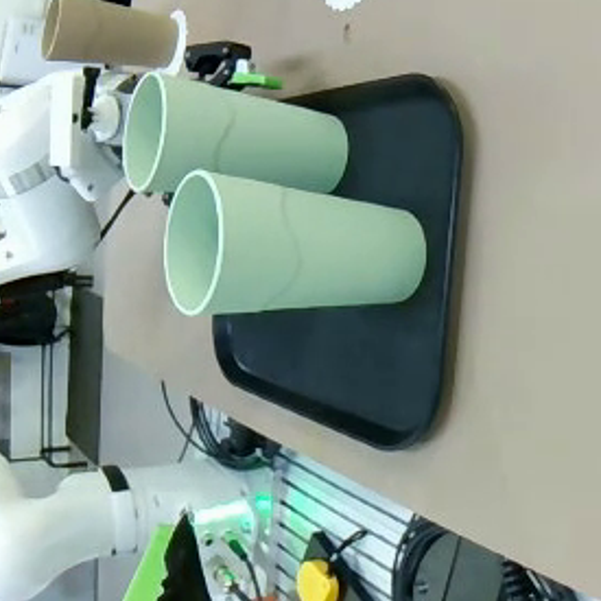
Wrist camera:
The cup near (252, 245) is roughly three inches across.
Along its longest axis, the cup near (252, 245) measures seven inches.
